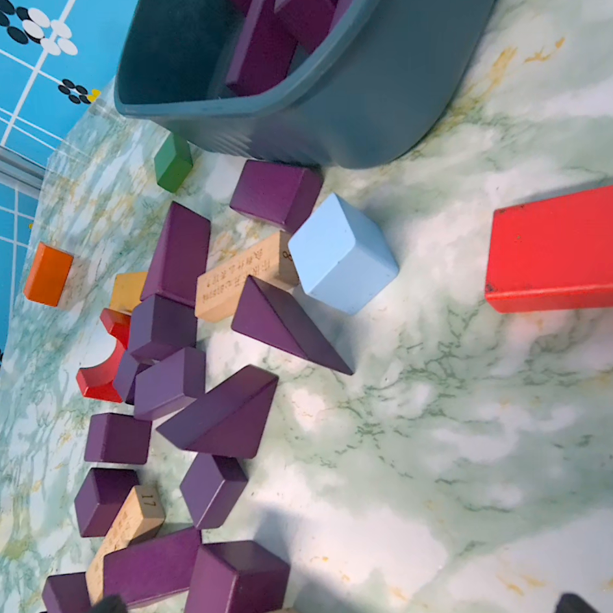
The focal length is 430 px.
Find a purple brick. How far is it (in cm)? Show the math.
Pixel: (241, 576)
Edge pixels: (189, 585), (282, 606)
Span in the image = sqrt((282 - 189)^2 + (606 - 585)^2) = 95 px
True span ≈ 3.9 cm
Distance = focal length * true span / span in the image = 430 * 3.9 / 95 = 17.7 cm
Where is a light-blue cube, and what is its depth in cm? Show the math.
Pixel: (345, 262)
Edge pixels: (304, 222), (377, 294)
Span in the image = sqrt((377 - 304)^2 + (294 - 222)^2) = 103 px
True span ≈ 4.1 cm
Distance = focal length * true span / span in the image = 430 * 4.1 / 103 = 17.1 cm
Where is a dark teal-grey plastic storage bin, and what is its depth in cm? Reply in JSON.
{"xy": [362, 97], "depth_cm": 15.6}
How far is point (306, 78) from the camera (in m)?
0.142
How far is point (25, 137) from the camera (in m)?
0.653
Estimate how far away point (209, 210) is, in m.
0.299
